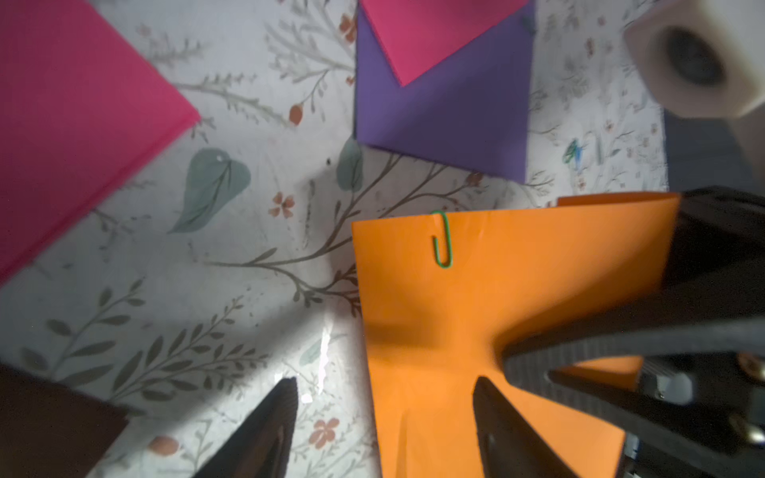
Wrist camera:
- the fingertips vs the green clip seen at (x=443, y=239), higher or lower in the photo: lower
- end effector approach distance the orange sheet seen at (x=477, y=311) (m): 0.017
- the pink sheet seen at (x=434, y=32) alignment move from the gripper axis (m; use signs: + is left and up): (-0.030, 0.118)
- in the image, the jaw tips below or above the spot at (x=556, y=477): above
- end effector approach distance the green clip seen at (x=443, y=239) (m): 0.023
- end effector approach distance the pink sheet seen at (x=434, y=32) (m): 0.127
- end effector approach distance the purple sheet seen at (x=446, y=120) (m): 0.114
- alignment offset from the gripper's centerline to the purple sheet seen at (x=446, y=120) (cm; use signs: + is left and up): (-3.9, 7.4)
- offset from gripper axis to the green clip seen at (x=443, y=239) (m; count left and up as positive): (-0.022, 0.044)
